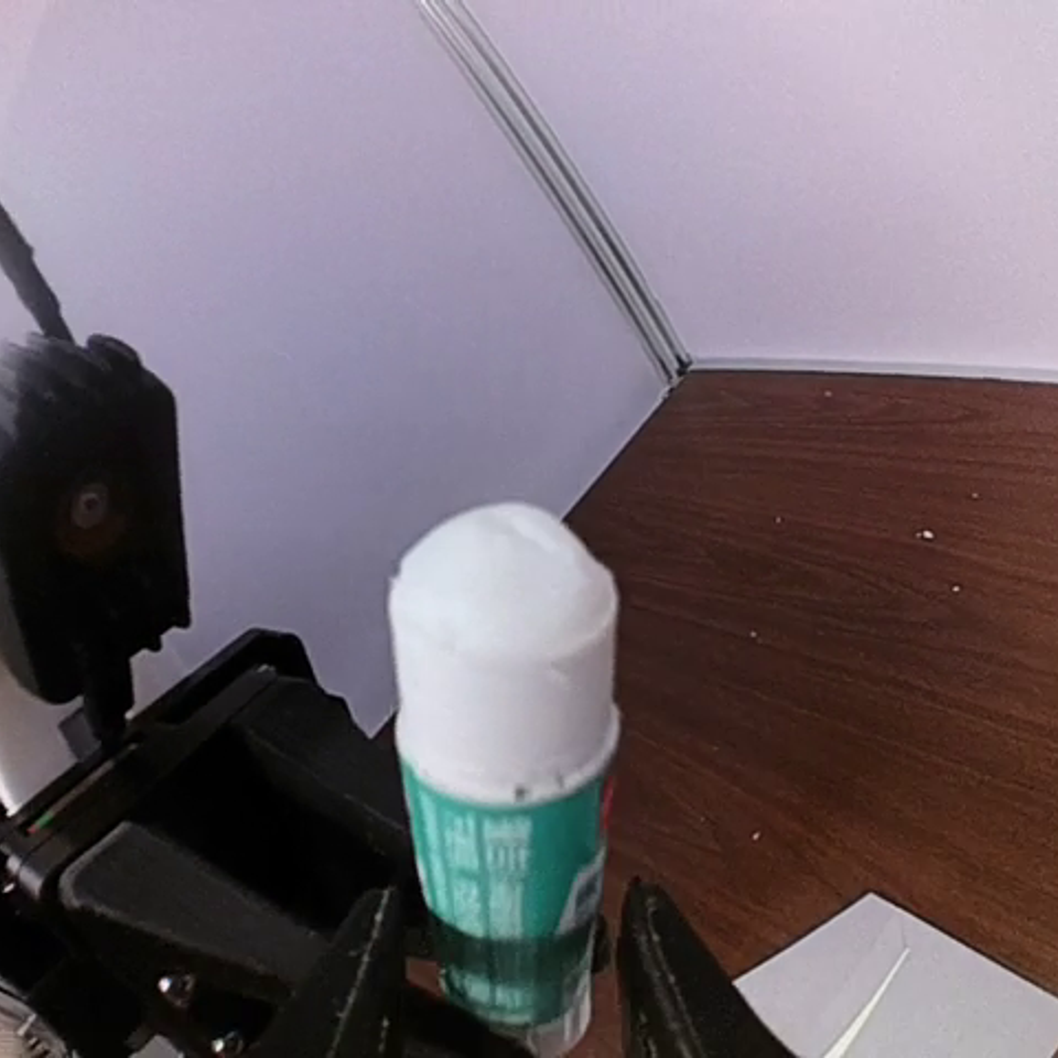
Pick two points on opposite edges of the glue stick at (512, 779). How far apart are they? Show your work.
Real span ≈ 2.1 cm
Edges: (405, 782), (608, 778)
Apparent span = √((608 − 405)² + (782 − 778)²) = 203 px
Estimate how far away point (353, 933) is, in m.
0.078
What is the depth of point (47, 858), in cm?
10.5
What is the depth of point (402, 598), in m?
0.067
